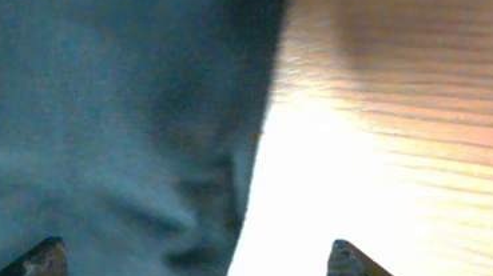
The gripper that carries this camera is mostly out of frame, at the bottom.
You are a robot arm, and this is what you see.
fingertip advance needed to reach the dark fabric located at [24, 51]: 7.5 cm
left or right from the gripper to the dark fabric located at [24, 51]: left
